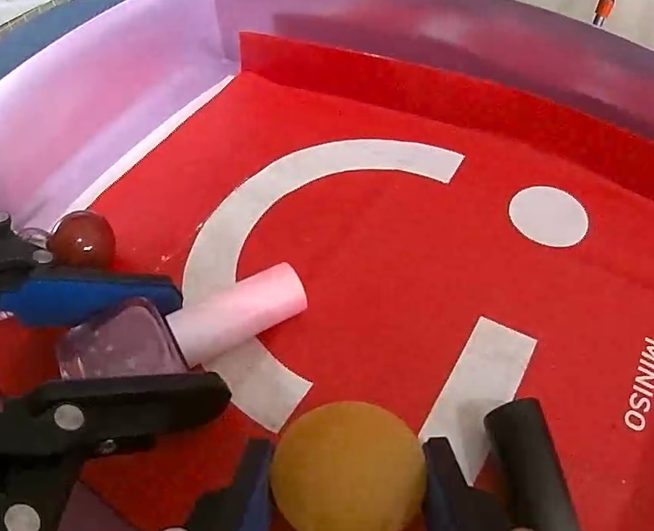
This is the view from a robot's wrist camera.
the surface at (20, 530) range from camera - 6.0 centimeters
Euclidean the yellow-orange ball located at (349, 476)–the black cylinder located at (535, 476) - 4.6 centimeters
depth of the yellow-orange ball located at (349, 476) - 10.2 centimeters
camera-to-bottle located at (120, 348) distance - 12.5 centimeters
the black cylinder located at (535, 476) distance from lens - 9.9 centimeters
